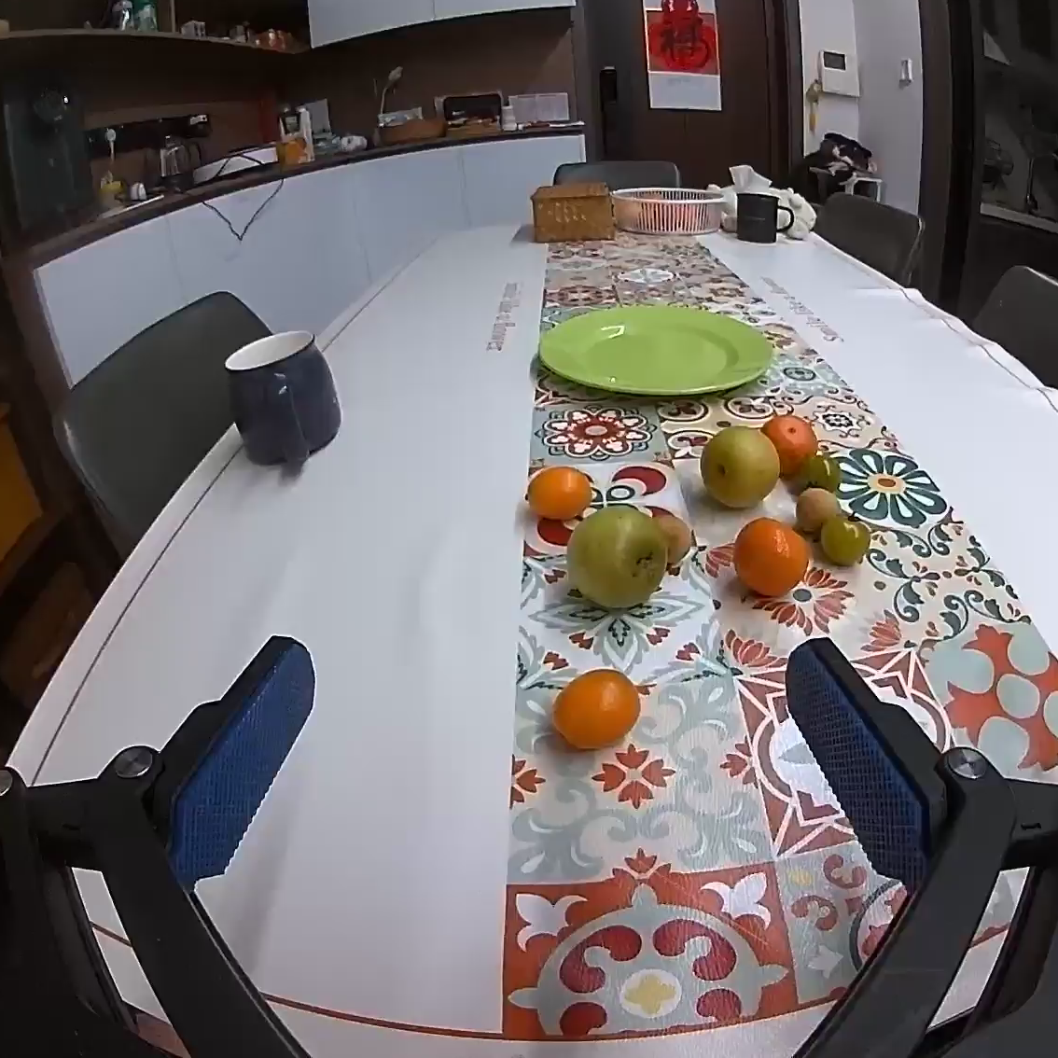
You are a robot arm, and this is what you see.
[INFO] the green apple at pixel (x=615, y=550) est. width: 4.9 cm.
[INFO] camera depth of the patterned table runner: 16.6 cm.
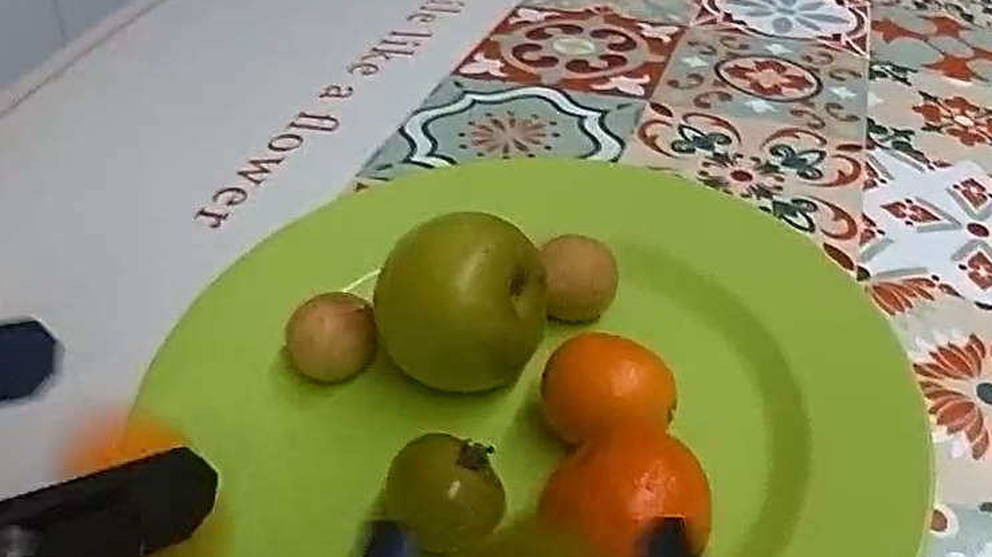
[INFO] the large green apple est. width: 4.6 cm.
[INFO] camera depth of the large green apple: 21.2 cm.
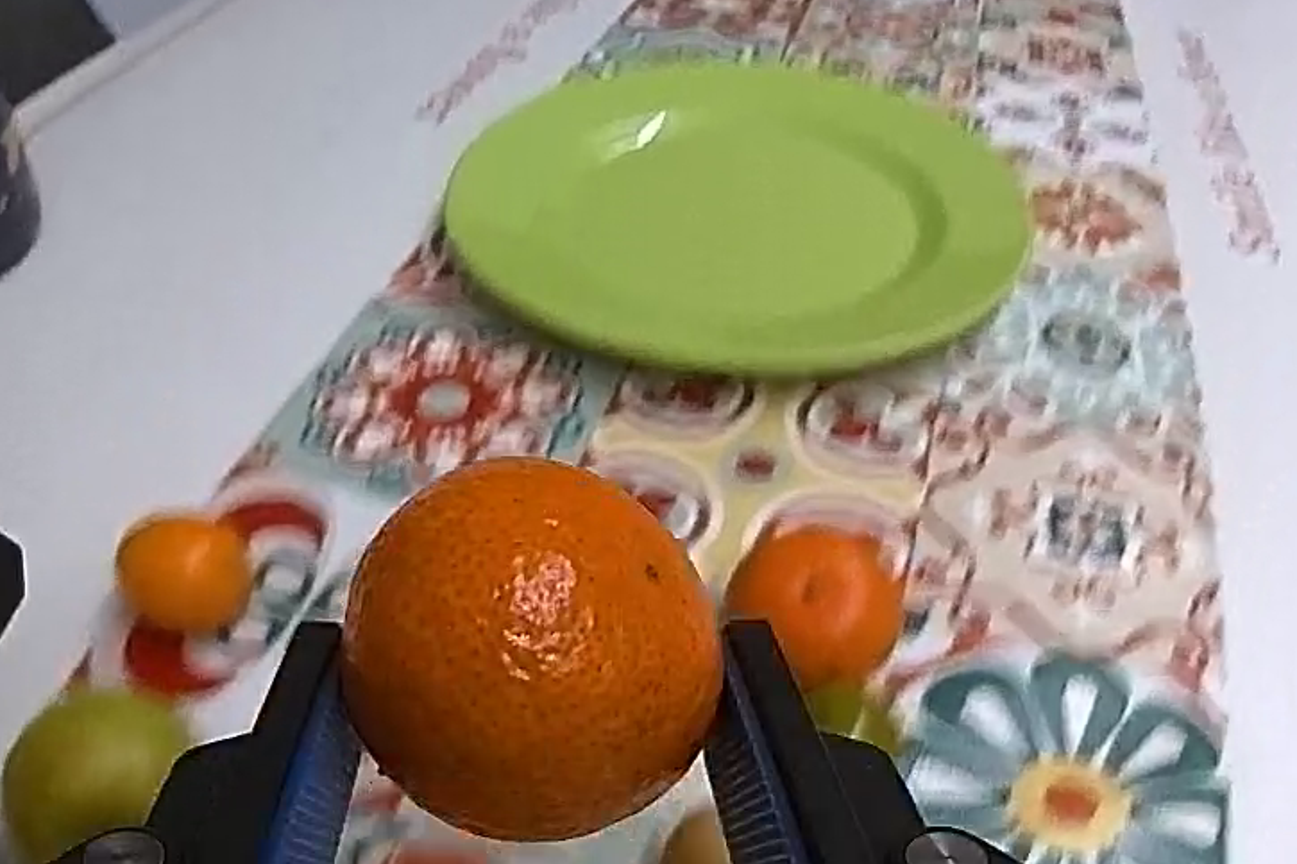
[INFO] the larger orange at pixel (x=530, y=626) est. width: 3.6 cm.
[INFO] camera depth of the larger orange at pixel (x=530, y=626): 9.8 cm.
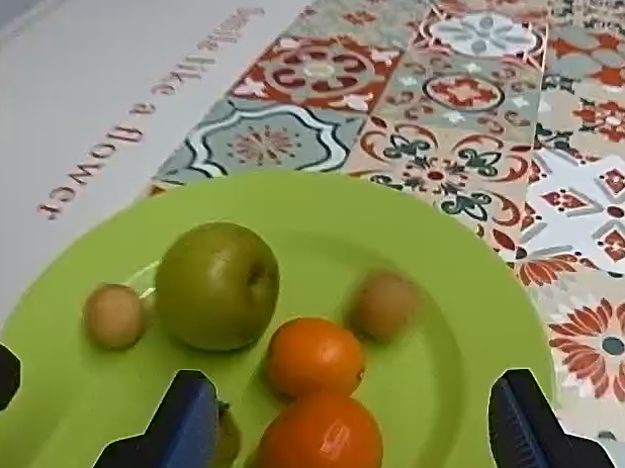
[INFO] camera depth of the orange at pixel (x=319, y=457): 17.6 cm.
